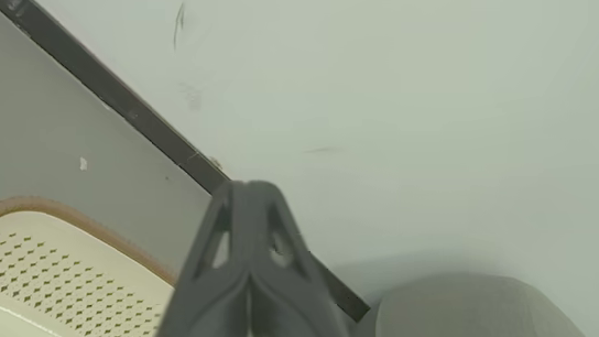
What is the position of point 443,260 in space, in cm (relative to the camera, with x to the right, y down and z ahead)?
(21.1, 13.6, 83.5)

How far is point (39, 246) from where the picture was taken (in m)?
0.45

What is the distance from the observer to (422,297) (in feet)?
2.60

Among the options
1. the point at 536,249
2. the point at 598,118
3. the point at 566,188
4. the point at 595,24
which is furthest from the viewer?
the point at 536,249

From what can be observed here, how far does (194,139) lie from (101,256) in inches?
11.58

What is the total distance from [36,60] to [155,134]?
181mm

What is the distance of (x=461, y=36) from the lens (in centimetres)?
58.0

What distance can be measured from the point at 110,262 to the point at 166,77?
277mm

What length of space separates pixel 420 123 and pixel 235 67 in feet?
0.77

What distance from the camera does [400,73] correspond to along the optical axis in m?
0.62

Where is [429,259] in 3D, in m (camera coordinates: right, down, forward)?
(0.193, 0.135, 0.837)

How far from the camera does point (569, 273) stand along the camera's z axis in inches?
32.09

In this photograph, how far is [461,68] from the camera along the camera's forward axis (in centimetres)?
60.7

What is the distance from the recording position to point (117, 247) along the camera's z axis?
18.28 inches

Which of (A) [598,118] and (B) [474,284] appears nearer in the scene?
(A) [598,118]

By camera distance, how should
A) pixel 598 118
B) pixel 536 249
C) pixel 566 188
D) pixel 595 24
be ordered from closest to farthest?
pixel 595 24 < pixel 598 118 < pixel 566 188 < pixel 536 249

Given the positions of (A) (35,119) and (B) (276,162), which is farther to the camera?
(B) (276,162)

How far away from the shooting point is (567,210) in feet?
2.40

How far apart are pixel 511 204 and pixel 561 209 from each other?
6.2 cm

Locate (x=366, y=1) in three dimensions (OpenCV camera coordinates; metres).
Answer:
(0.070, -0.175, 0.566)

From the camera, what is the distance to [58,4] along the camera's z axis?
610 millimetres

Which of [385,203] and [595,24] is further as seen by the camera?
[385,203]

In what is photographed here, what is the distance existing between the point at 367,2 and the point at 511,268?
18.50 inches
